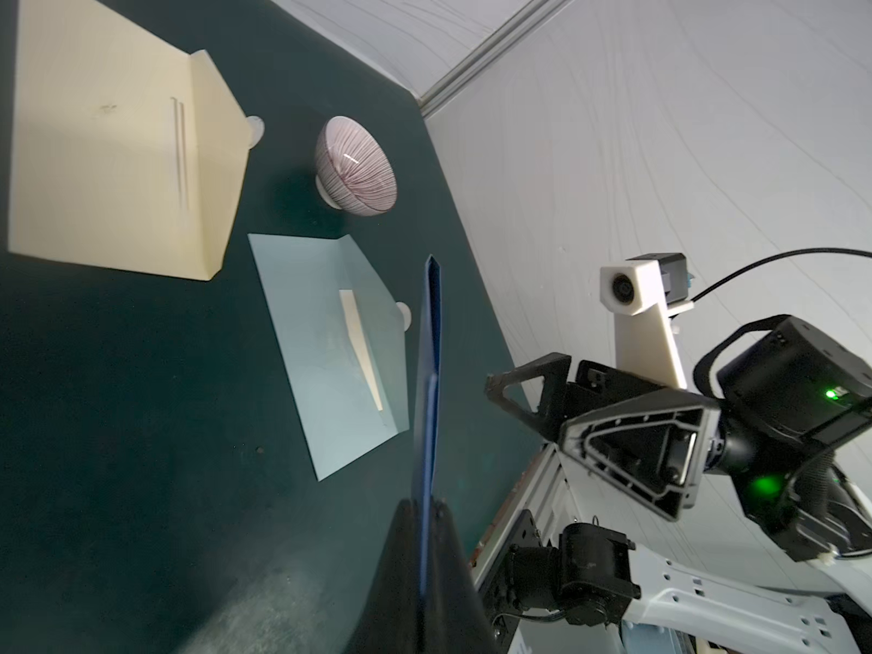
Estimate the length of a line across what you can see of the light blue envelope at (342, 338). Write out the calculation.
Physical size ~ 25.2 cm
Edge pixels: (314, 238), (373, 447)
Size in the image = sqrt((373 - 314)**2 + (447 - 238)**2) = 217 px
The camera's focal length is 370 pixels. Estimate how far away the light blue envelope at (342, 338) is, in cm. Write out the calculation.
Depth = focal length * physical size / size in the image = 370 * 25.2 / 217 = 43.0 cm
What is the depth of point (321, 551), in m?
0.352
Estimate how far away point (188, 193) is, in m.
0.350
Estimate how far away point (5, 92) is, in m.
0.280
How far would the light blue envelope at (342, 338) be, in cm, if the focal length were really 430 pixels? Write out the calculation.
Depth = focal length * physical size / size in the image = 430 * 25.2 / 217 = 49.9 cm
